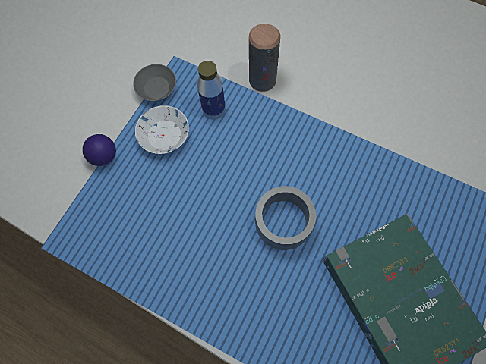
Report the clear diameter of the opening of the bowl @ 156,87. Approximately 3.1 inches
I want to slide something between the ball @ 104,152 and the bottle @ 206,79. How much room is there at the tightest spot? Approximately 6.7 inches
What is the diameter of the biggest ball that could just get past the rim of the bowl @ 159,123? Approximately 3.7 inches
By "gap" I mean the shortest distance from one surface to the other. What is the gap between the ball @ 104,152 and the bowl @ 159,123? Approximately 1.5 inches
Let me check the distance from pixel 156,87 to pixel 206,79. Approximately 6.8 inches
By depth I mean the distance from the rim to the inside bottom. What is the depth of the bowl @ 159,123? Approximately 0.9 inches
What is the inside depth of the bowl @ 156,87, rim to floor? Approximately 0.8 inches
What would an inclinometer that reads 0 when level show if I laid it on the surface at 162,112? Approximately 55°
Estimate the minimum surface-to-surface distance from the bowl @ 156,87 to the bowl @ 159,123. Approximately 0.6 inches
